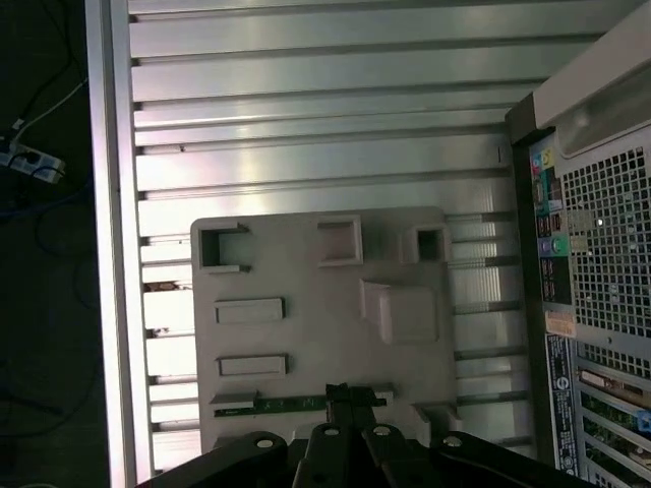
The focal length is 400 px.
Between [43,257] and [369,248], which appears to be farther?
[43,257]

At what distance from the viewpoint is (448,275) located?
0.348 metres

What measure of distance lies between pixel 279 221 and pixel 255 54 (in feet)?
0.499

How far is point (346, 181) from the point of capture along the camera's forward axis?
0.354m

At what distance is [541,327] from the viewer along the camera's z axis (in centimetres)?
33.5

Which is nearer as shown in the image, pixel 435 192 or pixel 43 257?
pixel 435 192

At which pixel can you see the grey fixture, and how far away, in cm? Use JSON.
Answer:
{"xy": [305, 334], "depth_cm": 33.9}

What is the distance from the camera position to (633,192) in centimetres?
23.4

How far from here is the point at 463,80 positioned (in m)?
0.359

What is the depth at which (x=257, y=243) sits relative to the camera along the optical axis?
342 millimetres

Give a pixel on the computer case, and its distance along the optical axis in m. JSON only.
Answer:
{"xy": [599, 254], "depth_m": 0.266}

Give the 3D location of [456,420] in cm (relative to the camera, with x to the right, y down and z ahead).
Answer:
(10.2, 13.2, 30.9)

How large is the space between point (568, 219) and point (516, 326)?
10.7 centimetres

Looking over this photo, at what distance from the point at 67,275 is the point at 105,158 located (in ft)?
3.236

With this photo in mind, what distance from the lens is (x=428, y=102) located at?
14.10 inches

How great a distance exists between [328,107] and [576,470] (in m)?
0.375

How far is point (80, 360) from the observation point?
1145mm

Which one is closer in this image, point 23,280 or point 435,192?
point 435,192

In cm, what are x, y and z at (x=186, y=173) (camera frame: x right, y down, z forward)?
(-11.9, -6.7, 34.9)
